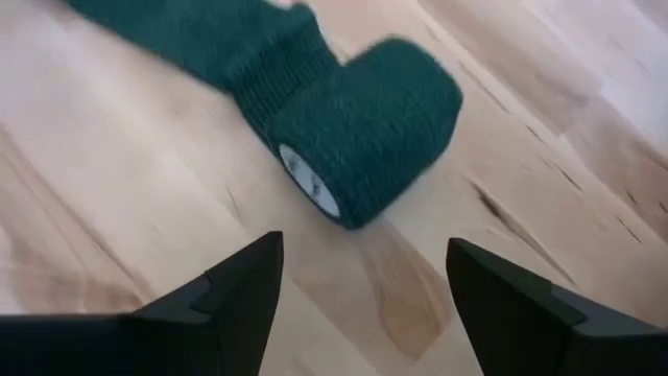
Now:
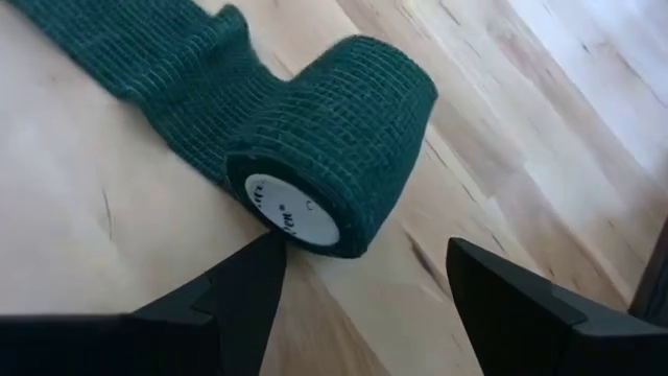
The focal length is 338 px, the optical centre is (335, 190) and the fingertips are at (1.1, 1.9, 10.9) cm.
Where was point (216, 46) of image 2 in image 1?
[287, 35]
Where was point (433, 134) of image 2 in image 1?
[489, 79]
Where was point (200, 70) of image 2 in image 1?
[275, 54]
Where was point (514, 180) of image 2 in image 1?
[588, 111]
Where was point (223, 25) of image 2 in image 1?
[294, 18]
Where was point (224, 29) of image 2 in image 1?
[295, 21]
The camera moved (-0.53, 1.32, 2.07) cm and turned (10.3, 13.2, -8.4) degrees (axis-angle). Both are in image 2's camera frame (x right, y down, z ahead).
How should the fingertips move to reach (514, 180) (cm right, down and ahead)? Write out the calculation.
Same point in image 1: (588, 111)
Lens distortion: small
Without the rotation = (588, 111) rotated by (-10.3, -13.2, 8.4) degrees = (483, 206)
Disparity in x = 483 - 514 = -31 px
Pixels from centre = 483 - 335 = 148 px
Depth = (focal length × move right - pixels from centre × move ahead) / disparity = (338 × (-0.53) - 148 × 2.07) / (-31) = (-179.14 - 306.36) / (-31) = -485.5 / (-31) = 15.7 cm
Right of the camera = (x - centre x) × depth / focal length = (514 - 335) × 15.7 / 338 = 8.3 cm
Down from the camera = (y - centre y) × depth / focal length = (180 - 190) × 15.7 / 338 = -0.5 cm
Offset = (right, down, depth) - fingertips = (8.3, -0.5, 15.7) - (1.1, 1.9, 10.9) = (7.2, -2.4, 4.8) cm
Between the fingers? no
